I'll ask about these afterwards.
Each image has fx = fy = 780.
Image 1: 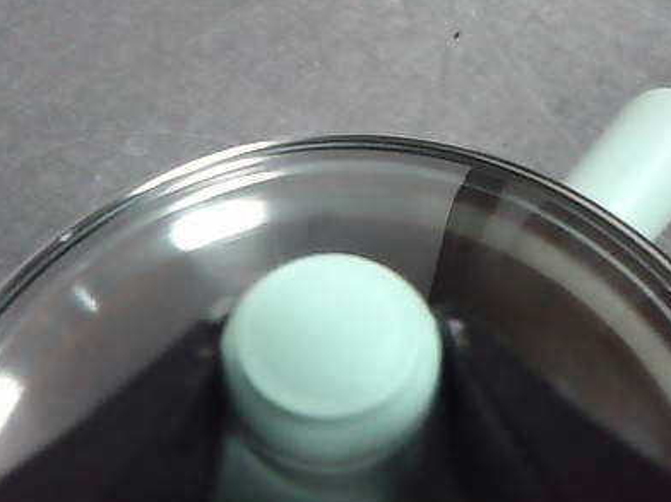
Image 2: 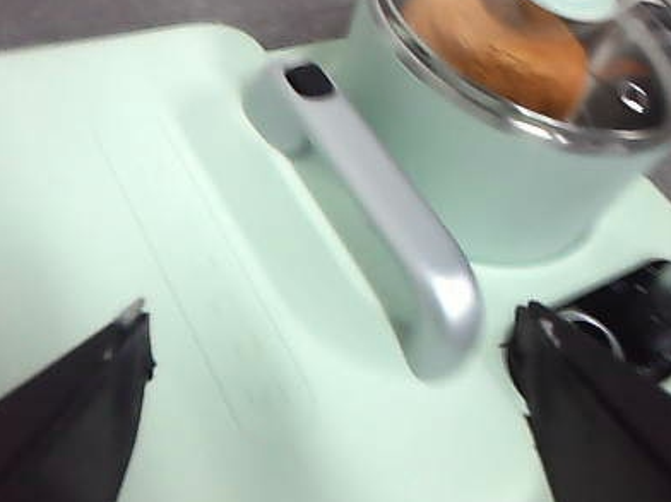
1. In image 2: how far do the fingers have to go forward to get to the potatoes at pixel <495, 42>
22.9cm forward.
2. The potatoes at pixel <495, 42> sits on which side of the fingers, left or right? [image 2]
Confirmed: right.
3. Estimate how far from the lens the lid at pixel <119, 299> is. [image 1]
Roughly 16.7cm.
